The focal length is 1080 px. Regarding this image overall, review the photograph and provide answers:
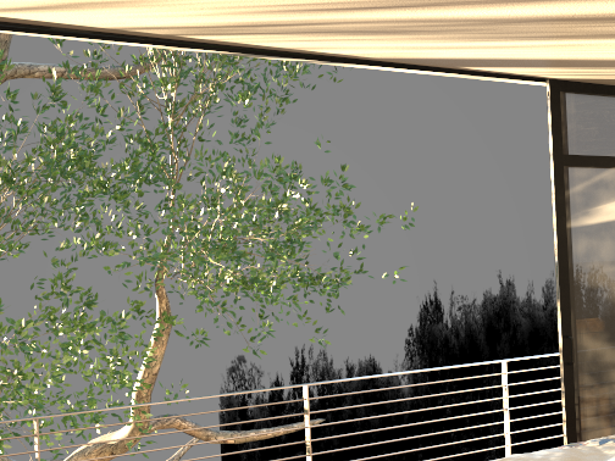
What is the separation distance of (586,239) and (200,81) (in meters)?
4.48

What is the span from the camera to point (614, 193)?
6.47 metres

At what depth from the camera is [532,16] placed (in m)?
3.34

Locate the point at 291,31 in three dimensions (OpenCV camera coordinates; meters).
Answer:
(-0.06, -0.76, 4.18)

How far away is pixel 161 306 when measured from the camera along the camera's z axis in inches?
435

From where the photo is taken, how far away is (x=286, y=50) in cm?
513

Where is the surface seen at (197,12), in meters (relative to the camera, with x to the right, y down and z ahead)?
(-0.37, -0.74, 3.72)

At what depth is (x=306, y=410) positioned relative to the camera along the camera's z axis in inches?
251

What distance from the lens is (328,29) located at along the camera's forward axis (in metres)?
4.06

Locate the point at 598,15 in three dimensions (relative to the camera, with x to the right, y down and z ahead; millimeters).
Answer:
(870, -642, 3224)

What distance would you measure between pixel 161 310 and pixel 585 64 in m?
6.84

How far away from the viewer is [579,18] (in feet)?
10.9

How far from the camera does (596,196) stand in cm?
638

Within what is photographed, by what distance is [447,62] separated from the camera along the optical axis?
212 inches
